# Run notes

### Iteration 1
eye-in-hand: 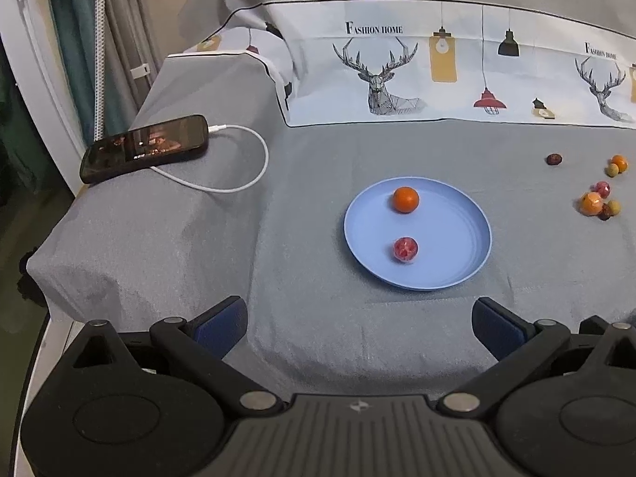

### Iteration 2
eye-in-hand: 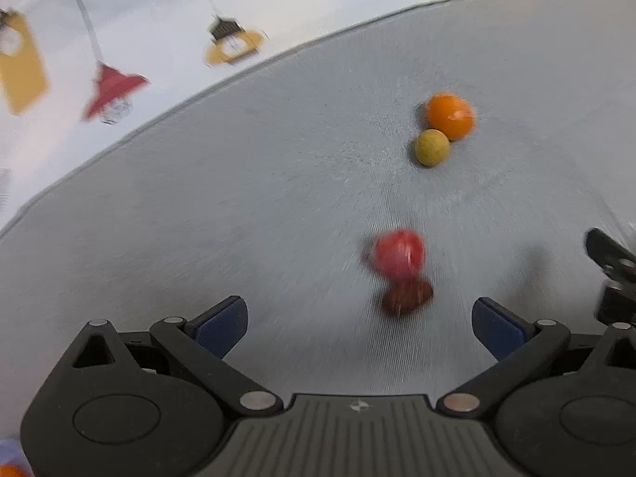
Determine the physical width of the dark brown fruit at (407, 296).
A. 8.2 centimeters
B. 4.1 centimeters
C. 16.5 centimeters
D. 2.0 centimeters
D

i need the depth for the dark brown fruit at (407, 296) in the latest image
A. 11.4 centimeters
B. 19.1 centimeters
B

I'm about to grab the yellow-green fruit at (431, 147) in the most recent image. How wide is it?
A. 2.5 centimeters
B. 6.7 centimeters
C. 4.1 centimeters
A

